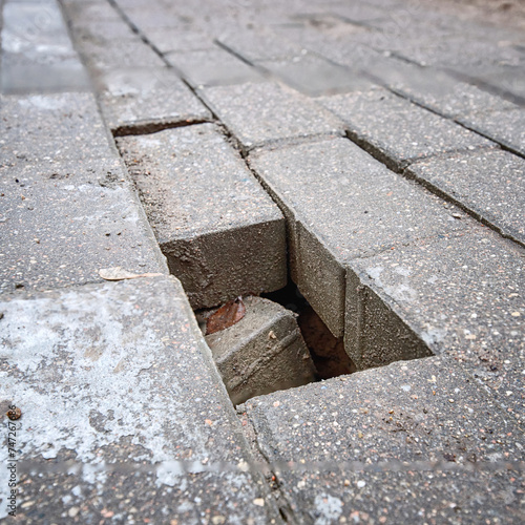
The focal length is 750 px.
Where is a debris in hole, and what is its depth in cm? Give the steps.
Pixel: (261, 352)
Endpoints: (216, 364), (303, 340)
Span in the image = sqrt((303 - 216)^2 + (364 - 340)^2) = 90 px
Real span ≈ 6.6 cm
Depth = focal length * real span / span in the image = 750 * 6.6 / 90 = 55.0 cm
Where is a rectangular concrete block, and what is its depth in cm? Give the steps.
Pixel: (344, 214)
Endpoints: (250, 162), (447, 233)
Span in the image = sqrt((447 - 250)^2 + (233 - 162)^2) = 209 px
Real span ≈ 14.9 cm
Depth = focal length * real span / span in the image = 750 * 14.9 / 209 = 53.5 cm
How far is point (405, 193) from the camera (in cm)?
54.7
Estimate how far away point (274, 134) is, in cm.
63.8
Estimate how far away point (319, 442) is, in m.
0.388
